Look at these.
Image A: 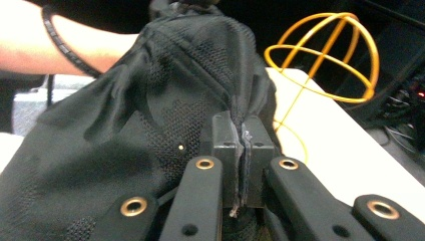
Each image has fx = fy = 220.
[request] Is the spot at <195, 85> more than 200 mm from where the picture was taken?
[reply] No.
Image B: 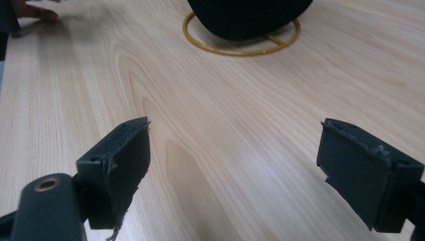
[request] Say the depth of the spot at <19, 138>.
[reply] Approximately 176 mm.
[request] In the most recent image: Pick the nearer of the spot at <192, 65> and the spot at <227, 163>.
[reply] The spot at <227, 163>.
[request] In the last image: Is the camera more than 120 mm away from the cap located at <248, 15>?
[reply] Yes.
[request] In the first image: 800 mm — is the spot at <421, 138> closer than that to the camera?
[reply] No.
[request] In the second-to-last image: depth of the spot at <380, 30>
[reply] Approximately 1213 mm.
